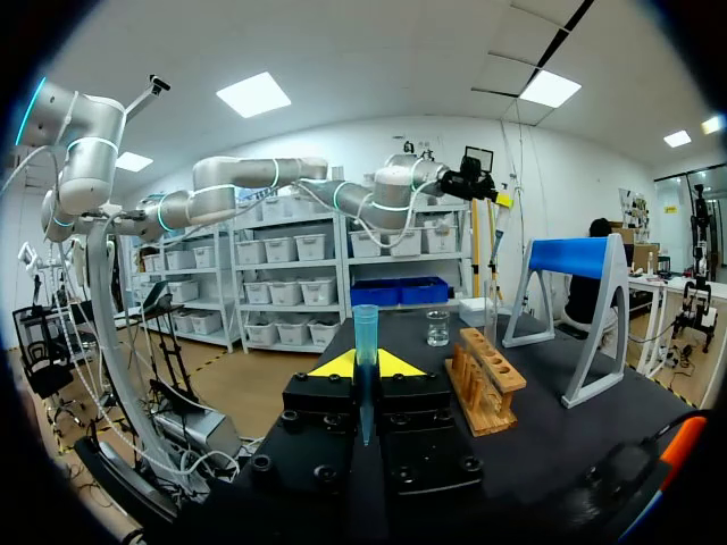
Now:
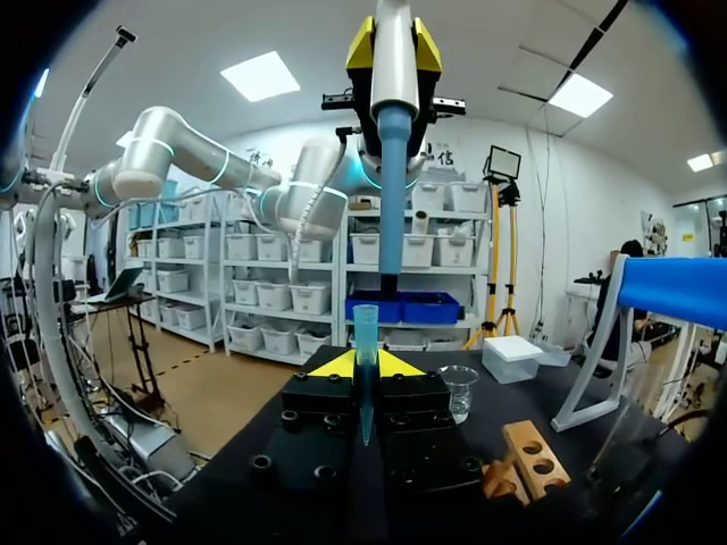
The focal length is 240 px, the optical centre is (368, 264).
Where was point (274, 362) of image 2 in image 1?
[290, 353]
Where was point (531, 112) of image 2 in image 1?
[503, 107]
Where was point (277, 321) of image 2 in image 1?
[289, 316]
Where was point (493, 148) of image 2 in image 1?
[467, 148]
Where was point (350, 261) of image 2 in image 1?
[351, 256]
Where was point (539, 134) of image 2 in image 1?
[512, 125]
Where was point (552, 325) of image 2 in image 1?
[538, 299]
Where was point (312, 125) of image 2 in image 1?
[303, 134]
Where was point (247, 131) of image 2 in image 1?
[240, 143]
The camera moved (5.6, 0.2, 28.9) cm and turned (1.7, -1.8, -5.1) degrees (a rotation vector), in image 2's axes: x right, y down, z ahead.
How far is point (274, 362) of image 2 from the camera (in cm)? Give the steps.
In image 1: (290, 353)
Lens distortion: too large to triangulate
Depth by eye ≈ 201.6 cm
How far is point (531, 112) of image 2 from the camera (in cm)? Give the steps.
In image 1: (503, 107)
Lens distortion: too large to triangulate
Depth by eye ≈ 174.6 cm
